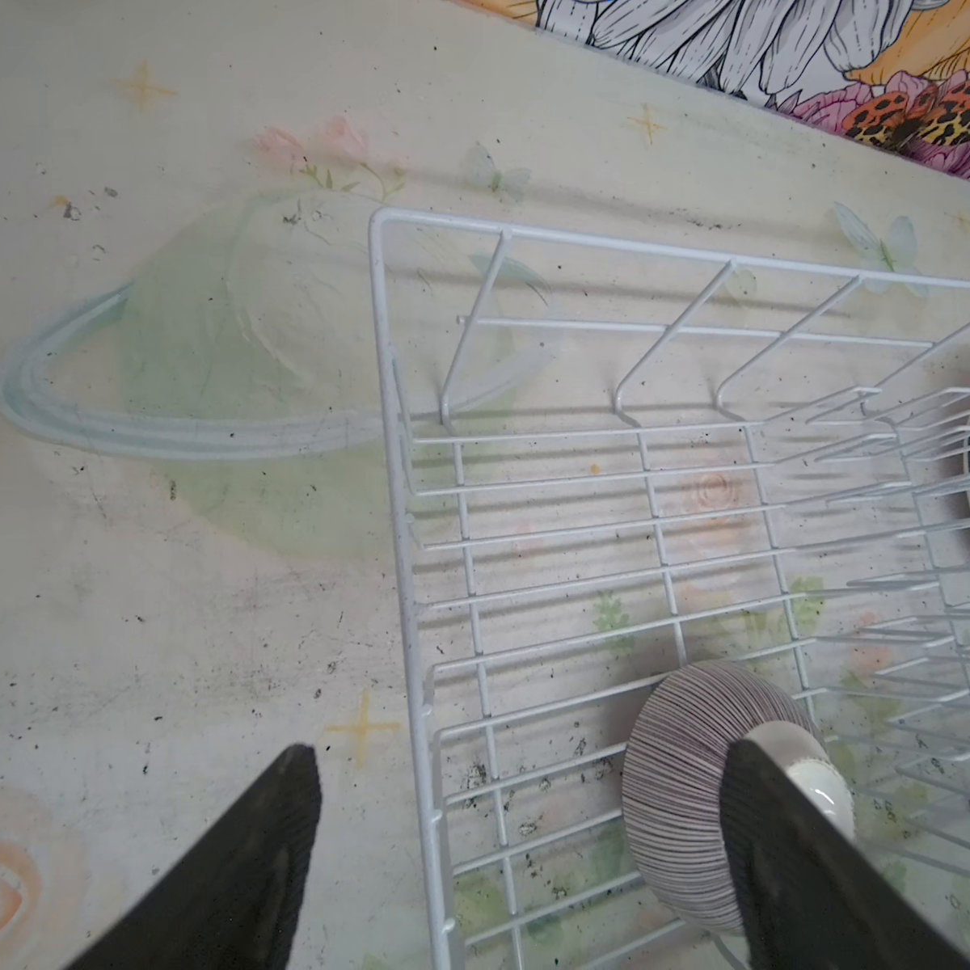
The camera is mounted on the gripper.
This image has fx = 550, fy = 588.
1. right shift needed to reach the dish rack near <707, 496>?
yes
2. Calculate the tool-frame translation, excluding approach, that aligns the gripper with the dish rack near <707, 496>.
right 4.8 in, down 3.4 in
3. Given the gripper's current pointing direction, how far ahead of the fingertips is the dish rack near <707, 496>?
9.6 in
